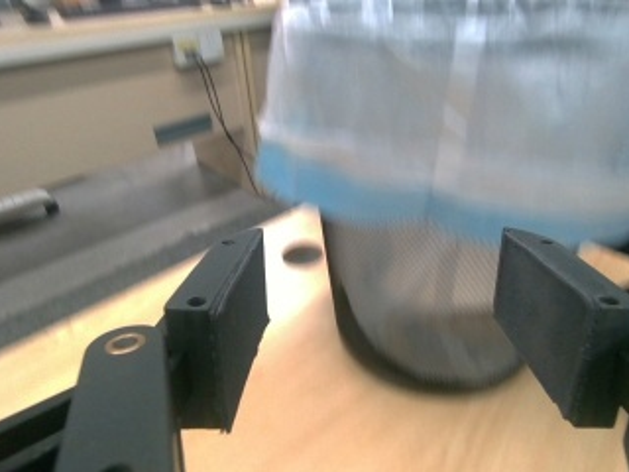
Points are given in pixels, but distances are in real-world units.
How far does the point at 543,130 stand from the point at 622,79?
39 millimetres

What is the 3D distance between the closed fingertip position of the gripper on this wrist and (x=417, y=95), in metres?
0.108

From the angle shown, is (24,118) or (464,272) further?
(24,118)

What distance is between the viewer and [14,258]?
5.167ft

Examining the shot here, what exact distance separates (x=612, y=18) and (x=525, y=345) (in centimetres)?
16.3

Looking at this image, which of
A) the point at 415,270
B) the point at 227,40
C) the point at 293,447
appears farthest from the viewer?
the point at 227,40

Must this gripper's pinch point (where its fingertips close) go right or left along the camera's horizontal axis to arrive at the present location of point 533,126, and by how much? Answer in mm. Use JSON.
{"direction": "right", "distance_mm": 81}

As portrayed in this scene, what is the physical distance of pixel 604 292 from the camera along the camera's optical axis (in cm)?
7.0

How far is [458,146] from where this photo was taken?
195mm

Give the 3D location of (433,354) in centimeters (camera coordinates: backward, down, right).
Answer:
(-32.5, 9.2, 9.2)

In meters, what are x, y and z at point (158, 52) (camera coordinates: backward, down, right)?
(-1.372, -0.581, -0.491)

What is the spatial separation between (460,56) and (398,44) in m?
0.028

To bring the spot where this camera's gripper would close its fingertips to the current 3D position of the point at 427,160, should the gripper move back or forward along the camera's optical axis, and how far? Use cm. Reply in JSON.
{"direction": "forward", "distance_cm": 9.1}

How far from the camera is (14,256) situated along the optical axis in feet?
5.218

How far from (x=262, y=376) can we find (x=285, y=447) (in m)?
0.069

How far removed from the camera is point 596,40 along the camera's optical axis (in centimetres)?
16.9

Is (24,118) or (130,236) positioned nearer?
(24,118)

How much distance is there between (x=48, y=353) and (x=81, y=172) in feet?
3.721

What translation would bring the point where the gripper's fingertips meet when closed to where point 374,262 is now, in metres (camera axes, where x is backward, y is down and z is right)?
(-0.192, 0.012, 0.027)

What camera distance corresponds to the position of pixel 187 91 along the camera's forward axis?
1.485 meters

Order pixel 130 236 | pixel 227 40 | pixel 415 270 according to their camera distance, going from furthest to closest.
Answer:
pixel 130 236 → pixel 227 40 → pixel 415 270

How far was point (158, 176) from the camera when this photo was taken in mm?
2108

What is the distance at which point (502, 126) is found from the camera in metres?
0.185

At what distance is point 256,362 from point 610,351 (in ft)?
1.125

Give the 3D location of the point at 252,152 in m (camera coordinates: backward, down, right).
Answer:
(-1.764, -0.342, -0.250)

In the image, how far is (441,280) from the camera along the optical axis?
0.924ft
